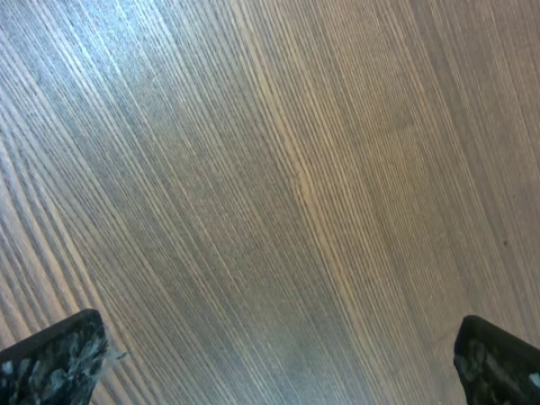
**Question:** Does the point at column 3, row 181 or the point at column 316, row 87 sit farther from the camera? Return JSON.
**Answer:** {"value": "point at column 316, row 87"}

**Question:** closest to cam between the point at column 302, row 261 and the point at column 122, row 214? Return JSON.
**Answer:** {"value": "point at column 122, row 214"}

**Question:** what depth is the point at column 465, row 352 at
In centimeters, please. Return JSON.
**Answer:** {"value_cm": 9.0}

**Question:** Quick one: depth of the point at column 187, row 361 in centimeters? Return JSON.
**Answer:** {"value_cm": 21.4}

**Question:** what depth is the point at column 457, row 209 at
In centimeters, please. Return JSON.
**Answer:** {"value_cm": 27.0}

